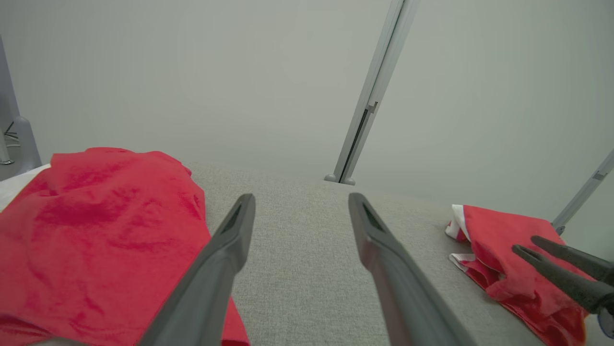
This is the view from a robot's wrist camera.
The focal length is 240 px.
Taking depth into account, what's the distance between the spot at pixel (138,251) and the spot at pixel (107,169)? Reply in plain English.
Straight-line distance, the spot at pixel (138,251) to the spot at pixel (107,169): 92 millimeters.
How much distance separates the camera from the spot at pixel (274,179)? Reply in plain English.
Along the camera's viewing axis, the spot at pixel (274,179) is 414 millimeters out.
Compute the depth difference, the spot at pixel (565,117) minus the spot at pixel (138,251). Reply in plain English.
The spot at pixel (565,117) is more remote from the camera than the spot at pixel (138,251) by 569 millimeters.
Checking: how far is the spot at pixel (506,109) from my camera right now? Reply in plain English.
The spot at pixel (506,109) is at a depth of 739 millimeters.
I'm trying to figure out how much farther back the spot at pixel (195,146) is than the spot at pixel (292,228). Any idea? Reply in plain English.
The range offset of the spot at pixel (195,146) beyond the spot at pixel (292,228) is 429 millimeters.
